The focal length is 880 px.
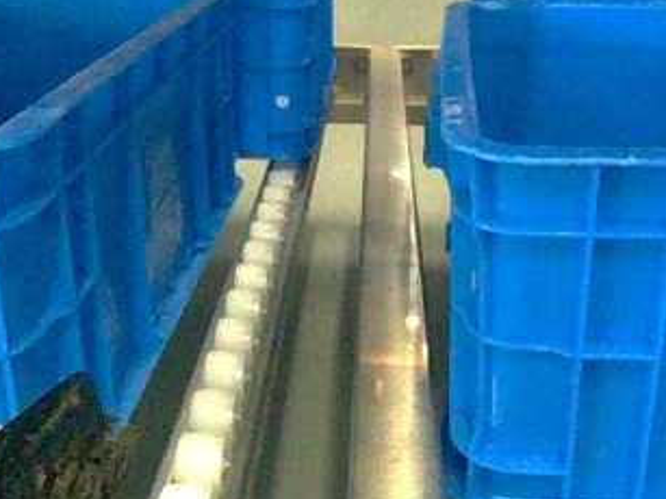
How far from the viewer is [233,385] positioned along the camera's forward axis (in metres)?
0.464

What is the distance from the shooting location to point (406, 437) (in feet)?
1.255

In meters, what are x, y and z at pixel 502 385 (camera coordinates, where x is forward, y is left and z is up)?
(0.320, -0.063, -0.050)

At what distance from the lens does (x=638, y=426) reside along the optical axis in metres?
0.315

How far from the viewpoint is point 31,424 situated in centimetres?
9.3

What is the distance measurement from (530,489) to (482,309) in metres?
0.081

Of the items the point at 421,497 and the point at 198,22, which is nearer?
the point at 421,497

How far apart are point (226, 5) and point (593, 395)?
421 millimetres

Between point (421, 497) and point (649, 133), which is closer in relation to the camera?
point (421, 497)

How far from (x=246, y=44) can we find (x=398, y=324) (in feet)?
1.061

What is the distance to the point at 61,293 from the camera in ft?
1.092

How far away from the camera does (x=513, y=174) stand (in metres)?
0.281

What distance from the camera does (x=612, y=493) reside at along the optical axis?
332mm

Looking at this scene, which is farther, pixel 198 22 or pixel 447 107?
pixel 198 22

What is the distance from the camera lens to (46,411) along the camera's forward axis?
0.096 metres

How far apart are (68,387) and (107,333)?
287mm

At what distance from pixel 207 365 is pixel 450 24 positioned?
0.769 feet

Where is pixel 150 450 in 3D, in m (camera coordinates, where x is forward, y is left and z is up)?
(0.505, 0.101, -0.112)

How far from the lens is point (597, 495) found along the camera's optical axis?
0.333m

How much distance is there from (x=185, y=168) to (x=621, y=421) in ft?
1.043

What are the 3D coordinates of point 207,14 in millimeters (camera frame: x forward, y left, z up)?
(565, 80, 152)
